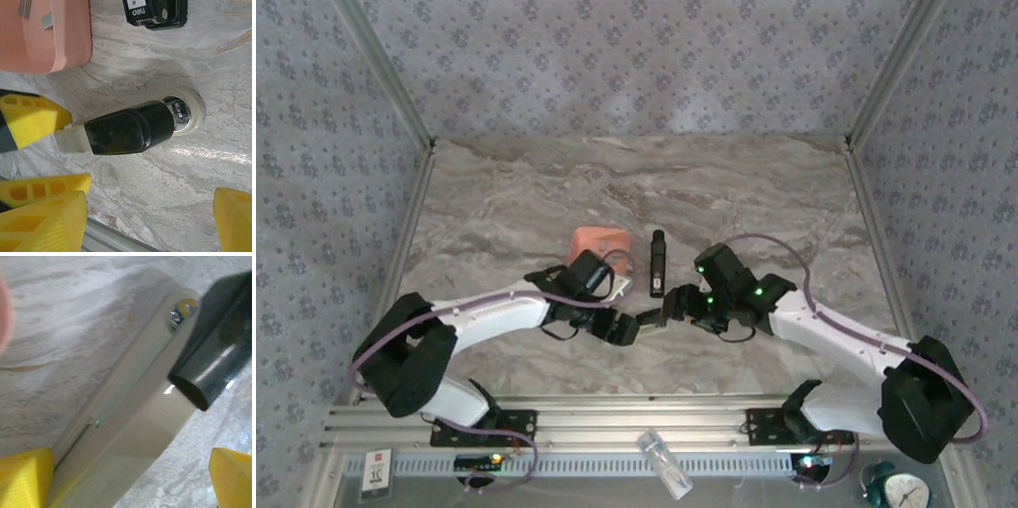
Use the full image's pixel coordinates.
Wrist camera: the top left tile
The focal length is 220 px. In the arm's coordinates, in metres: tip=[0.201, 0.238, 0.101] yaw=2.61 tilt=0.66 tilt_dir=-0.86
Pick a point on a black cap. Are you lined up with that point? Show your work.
Black cap: pixel (130, 130)
Where the gripper would land if lowered vertically: (219, 140)
Gap right in the image ≈ -0.031 m
Gap up in the image ≈ 0.019 m
Image right, in the arm's axes = (cos(yaw), sin(yaw)) = (cos(2.61), sin(2.61)) = (-0.862, 0.507)
Image up, in the arm's axes = (-sin(yaw), cos(yaw)) = (-0.507, -0.862)
Move = gap right × image right + gap up × image up = -0.031 × (-0.862, 0.507) + 0.019 × (-0.507, -0.862) = (0.017, -0.032) m
Target = tip + move = (0.201, 0.238) + (0.017, -0.032) = (0.218, 0.206) m
Distance to move = √(0.017² + (-0.032)²) = 0.036 m
Lined up (within 0.02 m)? 0.036 ≥ 0.02, so no
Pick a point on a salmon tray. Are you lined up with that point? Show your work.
Salmon tray: pixel (39, 37)
Where the gripper would land if lowered vertically: (219, 140)
Gap right in the image ≈ -0.206 m
Gap up in the image ≈ 0.086 m
Image right, in the arm's axes = (cos(yaw), sin(yaw)) = (cos(2.61), sin(2.61)) = (-0.862, 0.507)
Image up, in the arm's axes = (-sin(yaw), cos(yaw)) = (-0.507, -0.862)
Move = gap right × image right + gap up × image up = -0.206 × (-0.862, 0.507) + 0.086 × (-0.507, -0.862) = (0.134, -0.179) m
Target = tip + move = (0.201, 0.238) + (0.134, -0.179) = (0.335, 0.059) m
Distance to move = √(0.134² + (-0.179)²) = 0.224 m
Lined up (within 0.02 m)? 0.224 ≥ 0.02, so no
